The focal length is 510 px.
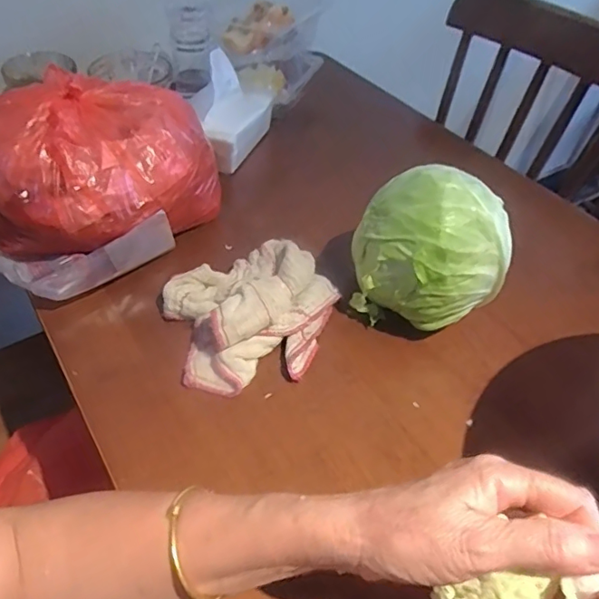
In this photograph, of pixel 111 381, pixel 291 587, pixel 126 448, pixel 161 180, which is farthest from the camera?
pixel 161 180

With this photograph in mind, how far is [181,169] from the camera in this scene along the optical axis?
48.7cm

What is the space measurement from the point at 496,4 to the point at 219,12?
1.234ft

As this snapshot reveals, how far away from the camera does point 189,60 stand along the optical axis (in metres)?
0.70

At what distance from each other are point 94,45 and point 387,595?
714mm

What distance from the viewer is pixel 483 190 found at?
44.3cm

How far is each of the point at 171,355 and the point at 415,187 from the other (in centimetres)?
25.1

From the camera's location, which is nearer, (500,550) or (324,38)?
(500,550)

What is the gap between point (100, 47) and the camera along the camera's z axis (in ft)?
2.25

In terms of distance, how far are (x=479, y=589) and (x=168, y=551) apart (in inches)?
6.30

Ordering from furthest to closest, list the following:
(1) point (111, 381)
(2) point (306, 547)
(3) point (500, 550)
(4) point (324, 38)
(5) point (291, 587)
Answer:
1. (4) point (324, 38)
2. (1) point (111, 381)
3. (5) point (291, 587)
4. (2) point (306, 547)
5. (3) point (500, 550)

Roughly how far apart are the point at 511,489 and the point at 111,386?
1.013 feet

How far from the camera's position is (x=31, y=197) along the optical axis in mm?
447

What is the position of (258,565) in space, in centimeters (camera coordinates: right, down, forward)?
(-2.2, 14.2, 26.6)

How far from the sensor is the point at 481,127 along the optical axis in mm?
866

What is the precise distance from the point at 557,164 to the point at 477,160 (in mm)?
129

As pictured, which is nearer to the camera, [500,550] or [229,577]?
[500,550]

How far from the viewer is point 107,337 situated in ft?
1.56

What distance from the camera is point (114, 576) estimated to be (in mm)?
275

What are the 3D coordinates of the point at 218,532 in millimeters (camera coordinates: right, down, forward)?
(-43, 123, 264)

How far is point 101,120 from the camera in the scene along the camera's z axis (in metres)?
0.47

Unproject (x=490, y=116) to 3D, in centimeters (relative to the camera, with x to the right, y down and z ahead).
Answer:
(29.6, -28.6, 85.0)

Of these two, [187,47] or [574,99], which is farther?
[574,99]
